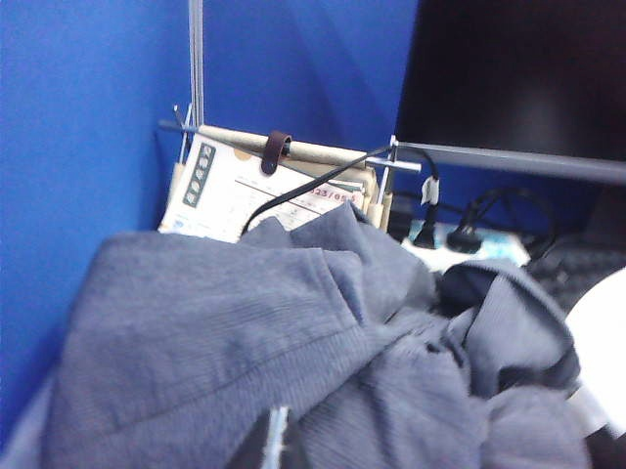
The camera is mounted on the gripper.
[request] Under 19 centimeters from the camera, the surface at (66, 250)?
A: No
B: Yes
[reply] A
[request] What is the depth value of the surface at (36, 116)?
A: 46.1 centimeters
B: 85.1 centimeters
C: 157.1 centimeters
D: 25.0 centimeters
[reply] D
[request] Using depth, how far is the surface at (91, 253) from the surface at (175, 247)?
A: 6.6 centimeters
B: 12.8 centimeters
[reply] B
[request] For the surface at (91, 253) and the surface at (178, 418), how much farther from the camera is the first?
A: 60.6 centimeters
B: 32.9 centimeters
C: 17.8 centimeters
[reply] C
